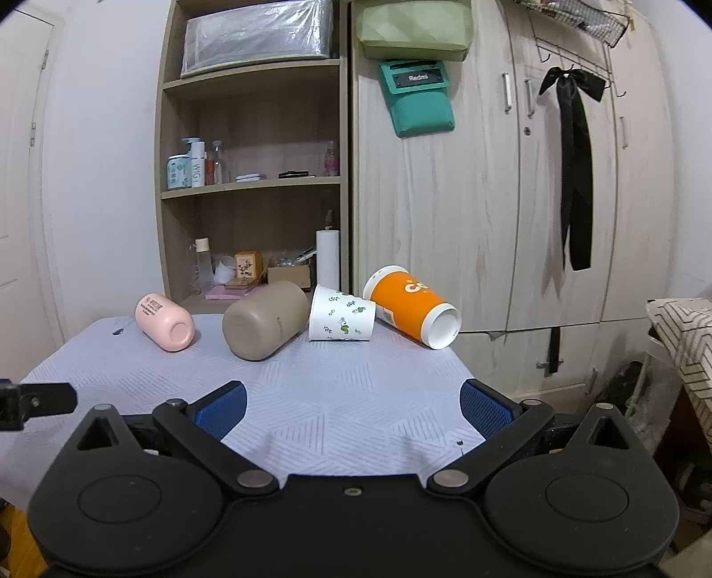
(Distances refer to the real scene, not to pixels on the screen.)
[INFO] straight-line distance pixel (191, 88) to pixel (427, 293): 80.5 centimeters
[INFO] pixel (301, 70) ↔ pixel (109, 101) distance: 92.4 centimeters
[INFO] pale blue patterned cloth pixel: (338, 400)
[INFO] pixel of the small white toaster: Not visible
